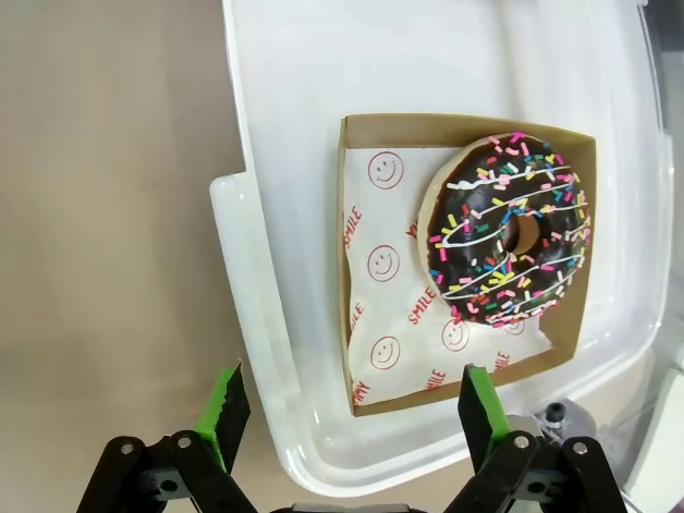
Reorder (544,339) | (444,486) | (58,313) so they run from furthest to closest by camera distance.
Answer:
1. (444,486)
2. (544,339)
3. (58,313)

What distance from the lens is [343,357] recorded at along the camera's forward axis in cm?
18.3

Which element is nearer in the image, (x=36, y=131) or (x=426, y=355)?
(x=36, y=131)

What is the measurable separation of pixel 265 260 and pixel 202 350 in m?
0.063

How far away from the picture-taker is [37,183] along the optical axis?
14.5 cm

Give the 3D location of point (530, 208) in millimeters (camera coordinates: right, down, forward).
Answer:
(86, -22, 164)

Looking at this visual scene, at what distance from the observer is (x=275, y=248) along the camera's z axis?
0.172 m

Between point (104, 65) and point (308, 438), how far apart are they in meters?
0.208

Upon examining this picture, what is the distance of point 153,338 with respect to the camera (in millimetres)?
176

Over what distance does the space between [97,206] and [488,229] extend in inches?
6.92

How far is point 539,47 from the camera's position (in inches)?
7.47

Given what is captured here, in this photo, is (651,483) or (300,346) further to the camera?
(651,483)

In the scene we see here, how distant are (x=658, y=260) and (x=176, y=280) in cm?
33.3

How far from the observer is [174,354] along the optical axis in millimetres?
180

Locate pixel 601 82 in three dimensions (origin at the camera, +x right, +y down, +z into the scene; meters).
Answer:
(0.175, -0.120, 0.207)

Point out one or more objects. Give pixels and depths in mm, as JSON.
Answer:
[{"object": "sprinkled donut", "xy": [476, 258], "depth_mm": 164}]

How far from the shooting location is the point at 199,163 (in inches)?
6.52

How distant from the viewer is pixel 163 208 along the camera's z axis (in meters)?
0.165
